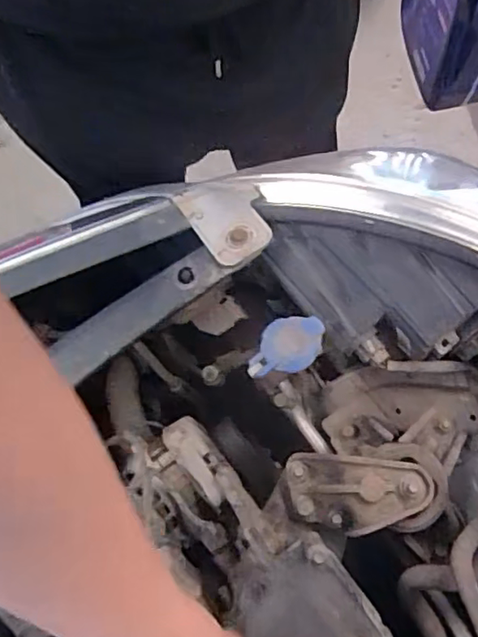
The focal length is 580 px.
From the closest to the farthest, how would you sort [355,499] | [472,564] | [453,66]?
[472,564], [355,499], [453,66]

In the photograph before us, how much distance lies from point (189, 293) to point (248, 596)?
11.11 inches

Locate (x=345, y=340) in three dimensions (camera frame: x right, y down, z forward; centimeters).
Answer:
(11.0, 2.2, 58.0)

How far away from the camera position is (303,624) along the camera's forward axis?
1.540 ft

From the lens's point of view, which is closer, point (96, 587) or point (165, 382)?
point (96, 587)

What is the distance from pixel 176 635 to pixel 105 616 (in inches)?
1.66

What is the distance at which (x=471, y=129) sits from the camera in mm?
1387

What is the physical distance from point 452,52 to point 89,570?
715mm

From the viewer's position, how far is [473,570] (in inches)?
19.45

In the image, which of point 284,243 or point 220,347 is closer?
point 284,243

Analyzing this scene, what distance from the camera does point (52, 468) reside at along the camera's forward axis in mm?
298

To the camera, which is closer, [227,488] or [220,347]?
[227,488]

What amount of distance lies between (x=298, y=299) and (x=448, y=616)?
36.7 cm

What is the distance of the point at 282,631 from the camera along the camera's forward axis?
1.569ft

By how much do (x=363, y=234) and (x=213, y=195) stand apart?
160mm

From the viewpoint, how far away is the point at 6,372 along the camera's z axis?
28.7cm

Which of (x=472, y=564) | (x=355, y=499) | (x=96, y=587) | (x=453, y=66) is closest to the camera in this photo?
(x=96, y=587)

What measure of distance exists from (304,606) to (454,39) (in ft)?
2.186

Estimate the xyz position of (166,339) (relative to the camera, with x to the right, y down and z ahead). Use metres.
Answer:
(-0.091, 0.027, 0.782)

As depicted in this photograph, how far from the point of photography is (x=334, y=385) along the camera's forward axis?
71.9 cm

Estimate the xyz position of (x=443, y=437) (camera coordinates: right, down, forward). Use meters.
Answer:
(0.224, 0.130, 0.611)

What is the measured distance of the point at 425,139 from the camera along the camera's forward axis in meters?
1.437

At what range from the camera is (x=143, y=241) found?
0.602 meters
